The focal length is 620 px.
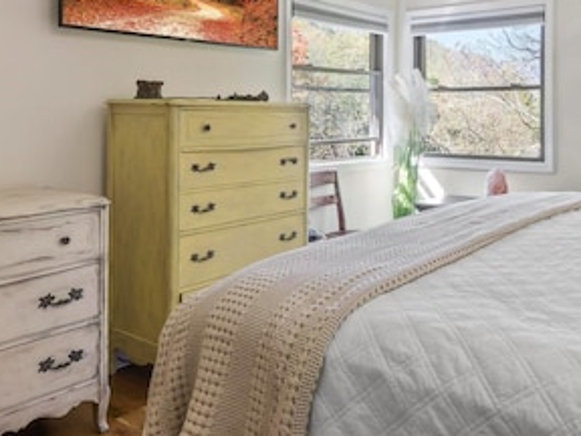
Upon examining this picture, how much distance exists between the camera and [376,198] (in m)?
4.66

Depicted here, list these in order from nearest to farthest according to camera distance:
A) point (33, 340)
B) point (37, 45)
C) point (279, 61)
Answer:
point (33, 340)
point (37, 45)
point (279, 61)

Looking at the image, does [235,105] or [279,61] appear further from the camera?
[279,61]

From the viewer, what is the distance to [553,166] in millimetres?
4030

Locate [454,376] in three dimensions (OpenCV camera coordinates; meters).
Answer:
(0.27, 0.25, 1.03)

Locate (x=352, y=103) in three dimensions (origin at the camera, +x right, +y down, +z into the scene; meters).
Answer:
(0.46, -0.84, 4.49)

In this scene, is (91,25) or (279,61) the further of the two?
(279,61)

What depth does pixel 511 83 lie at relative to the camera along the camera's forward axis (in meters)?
4.21

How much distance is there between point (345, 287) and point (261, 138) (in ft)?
6.09

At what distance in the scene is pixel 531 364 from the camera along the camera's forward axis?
97cm

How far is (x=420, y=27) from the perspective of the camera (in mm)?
4553

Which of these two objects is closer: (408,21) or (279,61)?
(279,61)

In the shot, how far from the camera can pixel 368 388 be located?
1108 millimetres

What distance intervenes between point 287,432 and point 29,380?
58.0 inches

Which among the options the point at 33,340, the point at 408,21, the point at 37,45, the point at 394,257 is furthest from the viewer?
the point at 408,21

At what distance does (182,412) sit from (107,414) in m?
1.46

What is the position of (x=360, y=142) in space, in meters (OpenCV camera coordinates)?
(0.53, -0.57, 4.56)

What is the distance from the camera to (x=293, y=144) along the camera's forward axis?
323 cm

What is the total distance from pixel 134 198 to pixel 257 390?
6.03ft

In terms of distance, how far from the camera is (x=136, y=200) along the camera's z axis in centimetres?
290

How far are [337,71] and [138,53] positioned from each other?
5.42ft

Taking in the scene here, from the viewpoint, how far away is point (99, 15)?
2.86m

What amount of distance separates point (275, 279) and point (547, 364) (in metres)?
0.61
